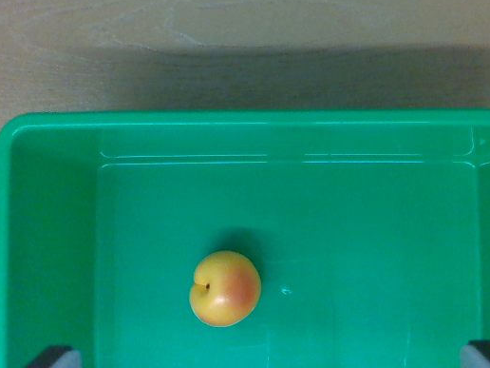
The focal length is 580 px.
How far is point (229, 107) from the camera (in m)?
0.54
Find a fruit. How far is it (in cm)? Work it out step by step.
Pixel: (227, 287)
Edge pixels: (225, 251), (225, 326)
Size in the image = 326 - 251 = 75 px
True size ≈ 6.0 cm
Depth = focal length · true size / size in the image = 580 · 6.0 / 75 = 46.4 cm
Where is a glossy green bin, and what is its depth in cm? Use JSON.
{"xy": [406, 235], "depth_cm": 52.5}
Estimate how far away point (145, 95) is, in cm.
53.9
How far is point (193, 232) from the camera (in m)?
0.53
